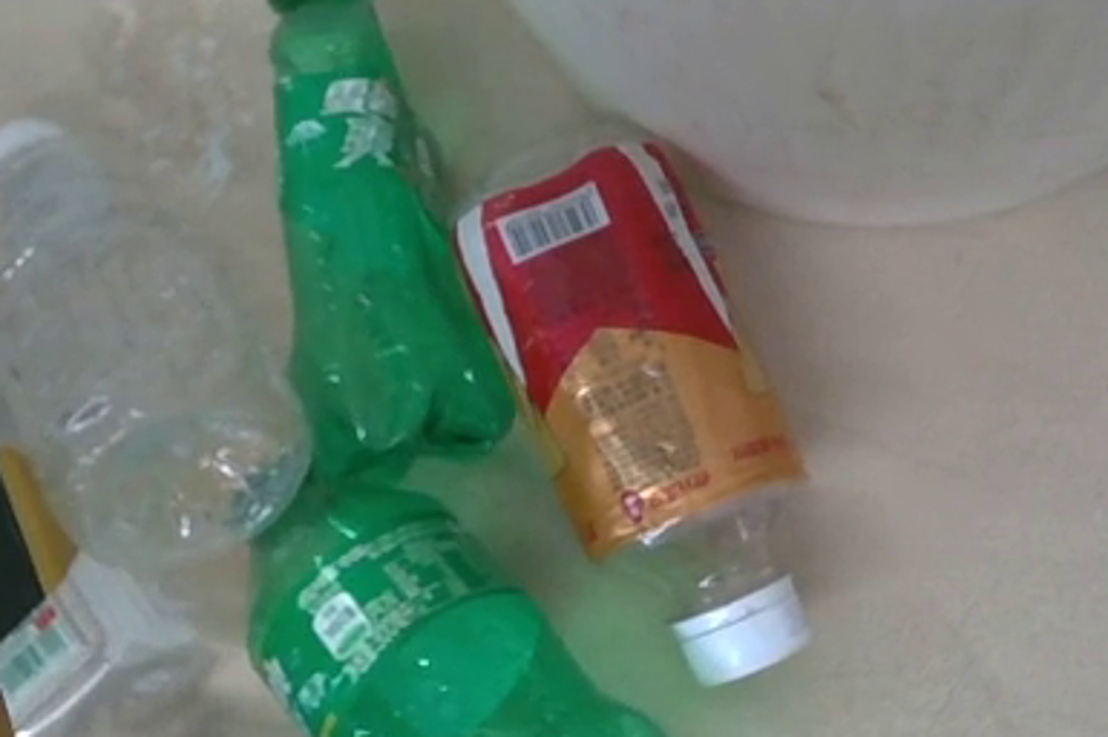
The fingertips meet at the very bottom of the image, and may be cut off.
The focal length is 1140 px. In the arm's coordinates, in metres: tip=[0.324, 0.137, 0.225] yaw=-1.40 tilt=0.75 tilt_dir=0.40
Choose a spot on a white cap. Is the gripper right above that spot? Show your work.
White cap: pixel (729, 643)
Going straight down, the gripper lands at: (736, 655)
Offset right in the picture ≈ -0.001 m
Offset up in the picture ≈ 0.003 m
Picture right, in the arm's axes = (cos(yaw), sin(yaw)) = (cos(-1.40), sin(-1.40)) = (0.170, -0.985)
Picture up, in the arm's axes = (-sin(yaw), cos(yaw)) = (0.985, 0.170)
Move = offset right × picture right + offset up × picture up = -0.001 × (0.170, -0.985) + 0.003 × (0.985, 0.170) = (0.003, 0.001) m
Target = tip + move = (0.324, 0.137) + (0.003, 0.001) = (0.327, 0.138) m
Distance to move = √(0.003² + 0.001²) = 0.003 m
Lined up (within 0.02 m)? 0.003 < 0.02, so yes
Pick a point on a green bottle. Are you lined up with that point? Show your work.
Green bottle: pixel (395, 369)
Going straight down, the gripper lands at: (736, 655)
Offset right in the picture ≈ -0.074 m
Offset up in the picture ≈ 0.065 m
Picture right, in the arm's axes = (cos(yaw), sin(yaw)) = (cos(-1.40), sin(-1.40)) = (0.170, -0.985)
Picture up, in the arm's axes = (-sin(yaw), cos(yaw)) = (0.985, 0.170)
Move = offset right × picture right + offset up × picture up = -0.074 × (0.170, -0.985) + 0.065 × (0.985, 0.170) = (0.051, 0.084) m
Target = tip + move = (0.324, 0.137) + (0.051, 0.084) = (0.375, 0.221) m
Distance to move = √(0.051² + 0.084²) = 0.098 m
Lined up (within 0.02 m)? 0.098 ≥ 0.02, so no
